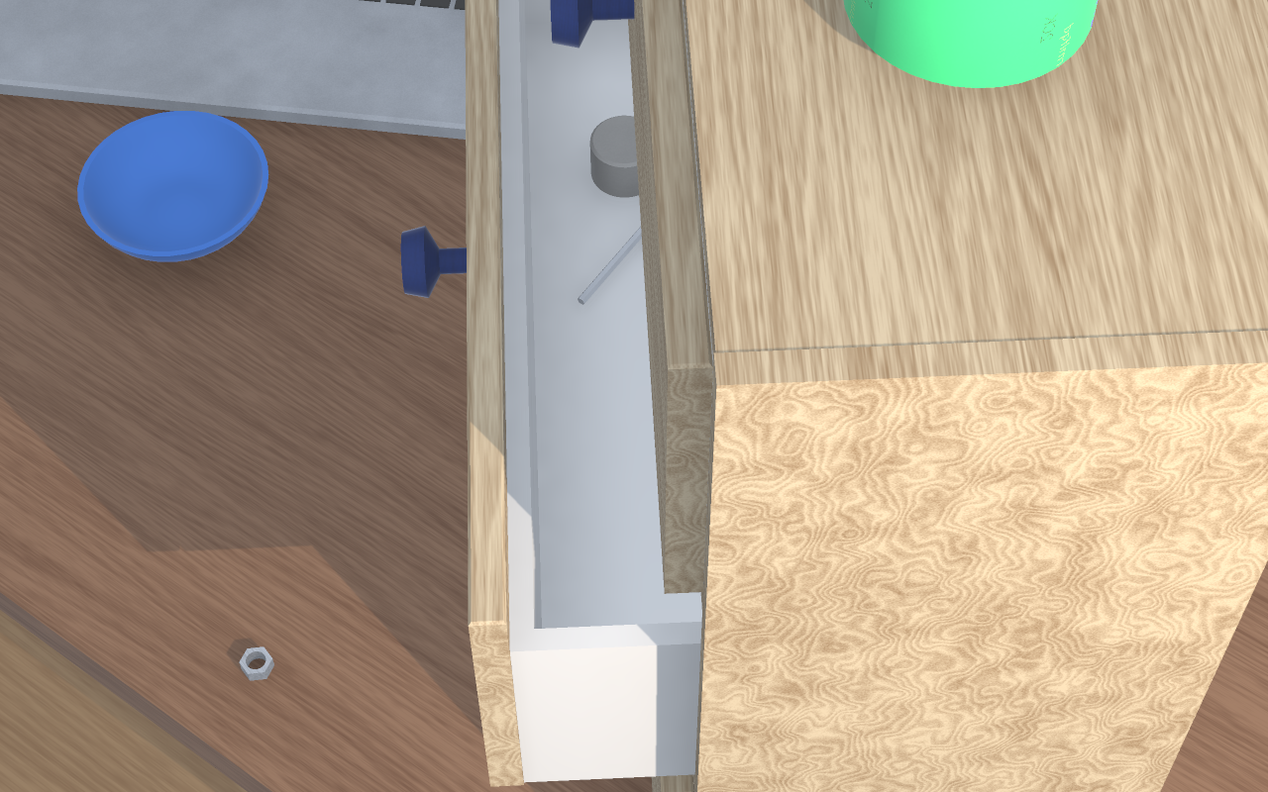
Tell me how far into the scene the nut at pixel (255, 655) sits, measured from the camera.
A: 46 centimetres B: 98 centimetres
B
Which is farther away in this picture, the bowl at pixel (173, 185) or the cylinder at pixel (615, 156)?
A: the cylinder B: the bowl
B
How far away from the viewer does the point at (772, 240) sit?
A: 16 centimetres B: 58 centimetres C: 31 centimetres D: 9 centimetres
B
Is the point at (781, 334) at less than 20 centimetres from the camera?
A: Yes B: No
B
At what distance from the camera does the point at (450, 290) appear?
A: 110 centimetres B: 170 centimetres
A
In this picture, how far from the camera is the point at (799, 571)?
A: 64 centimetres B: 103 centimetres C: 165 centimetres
A
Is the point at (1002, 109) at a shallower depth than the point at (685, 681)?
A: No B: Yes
B
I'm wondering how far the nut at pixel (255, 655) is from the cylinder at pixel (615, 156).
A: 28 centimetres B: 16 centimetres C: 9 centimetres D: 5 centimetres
A
